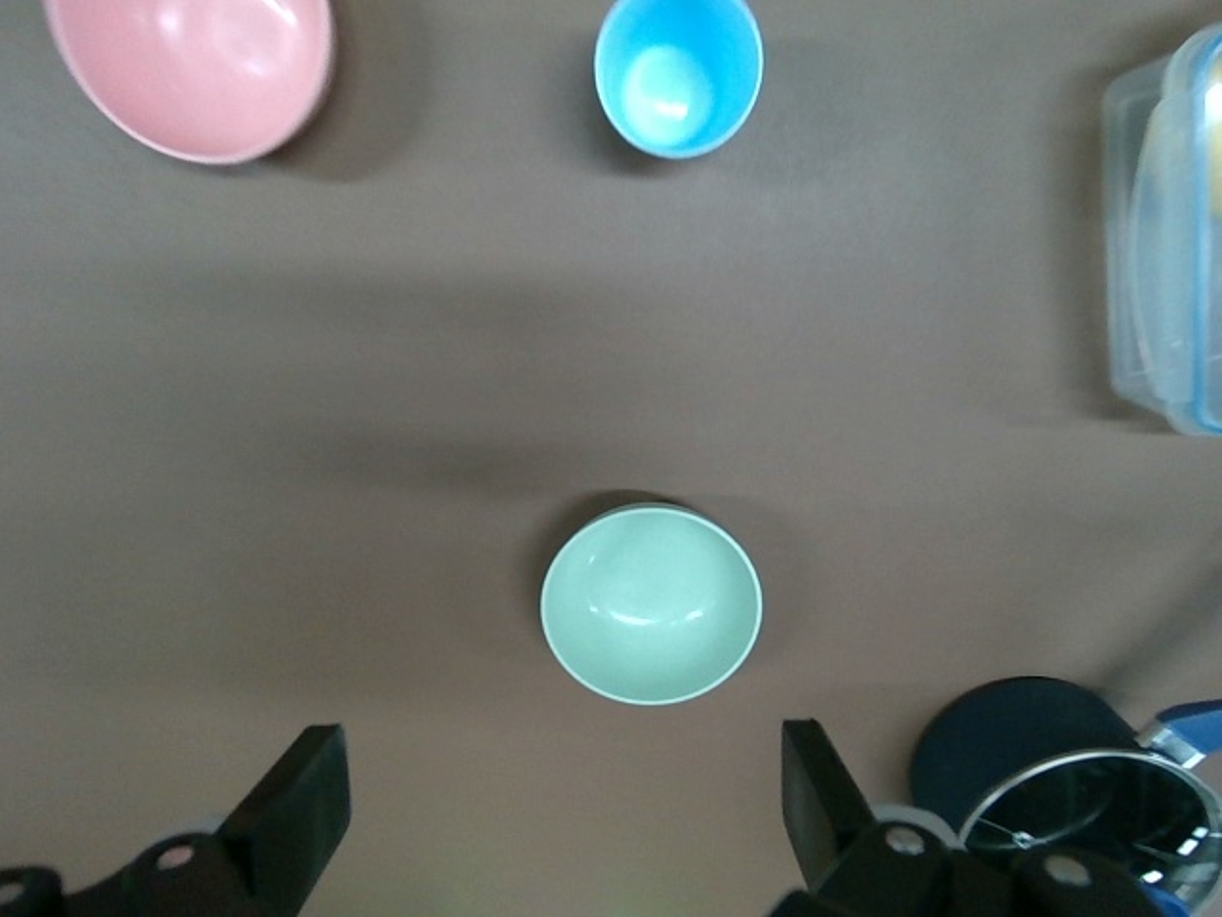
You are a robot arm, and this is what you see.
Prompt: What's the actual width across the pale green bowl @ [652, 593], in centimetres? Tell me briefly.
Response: Probably around 13.3 cm.

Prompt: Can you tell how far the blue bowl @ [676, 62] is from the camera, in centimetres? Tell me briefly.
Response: Looks like 39.8 cm.

